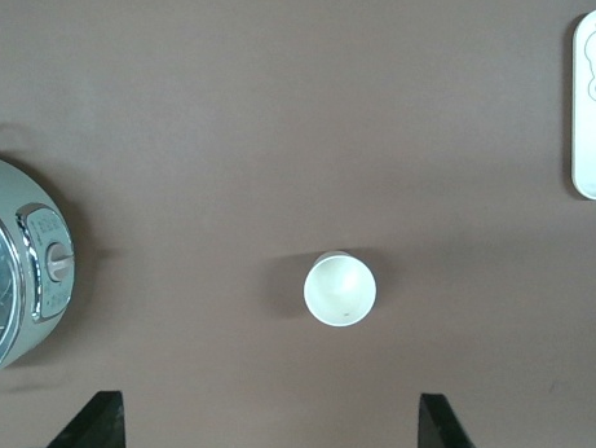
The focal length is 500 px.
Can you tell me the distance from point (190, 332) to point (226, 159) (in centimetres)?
21.7

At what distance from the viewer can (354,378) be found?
2.088 feet

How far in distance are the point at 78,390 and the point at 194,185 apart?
29.9cm

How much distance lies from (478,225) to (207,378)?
1.275 ft

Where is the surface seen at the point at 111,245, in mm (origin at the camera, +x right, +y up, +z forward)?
(-224, -26, 602)

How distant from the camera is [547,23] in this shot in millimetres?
584

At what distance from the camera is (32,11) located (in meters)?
0.563

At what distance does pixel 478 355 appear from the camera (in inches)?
25.12

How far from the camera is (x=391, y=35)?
1.902ft

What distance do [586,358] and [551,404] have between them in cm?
7.6

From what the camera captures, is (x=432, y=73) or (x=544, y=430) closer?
(x=432, y=73)

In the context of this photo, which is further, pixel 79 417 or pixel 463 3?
pixel 463 3

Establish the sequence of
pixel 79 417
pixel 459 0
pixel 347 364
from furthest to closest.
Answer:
pixel 347 364, pixel 459 0, pixel 79 417

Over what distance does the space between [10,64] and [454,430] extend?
621 mm

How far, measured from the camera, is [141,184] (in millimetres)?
594

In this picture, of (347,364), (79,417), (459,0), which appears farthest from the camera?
(347,364)

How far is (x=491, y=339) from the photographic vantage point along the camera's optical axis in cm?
63.6

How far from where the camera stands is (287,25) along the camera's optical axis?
574mm

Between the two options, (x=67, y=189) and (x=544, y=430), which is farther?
(x=544, y=430)

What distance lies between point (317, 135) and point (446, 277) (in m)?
0.238

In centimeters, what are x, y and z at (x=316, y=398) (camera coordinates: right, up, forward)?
(2.3, -22.3, 63.8)

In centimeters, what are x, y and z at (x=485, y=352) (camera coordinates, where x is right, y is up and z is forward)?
(24.1, -16.6, 63.8)

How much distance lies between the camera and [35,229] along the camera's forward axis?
0.498 m
